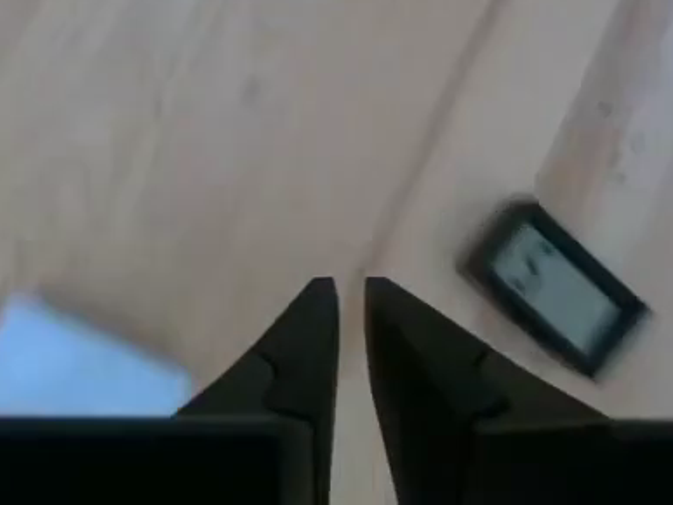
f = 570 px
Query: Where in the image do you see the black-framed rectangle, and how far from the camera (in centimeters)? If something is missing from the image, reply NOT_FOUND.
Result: column 553, row 284, 20 cm
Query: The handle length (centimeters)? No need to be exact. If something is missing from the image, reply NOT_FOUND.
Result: NOT_FOUND
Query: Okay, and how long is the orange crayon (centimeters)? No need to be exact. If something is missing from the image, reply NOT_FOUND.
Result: NOT_FOUND
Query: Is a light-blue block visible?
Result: yes
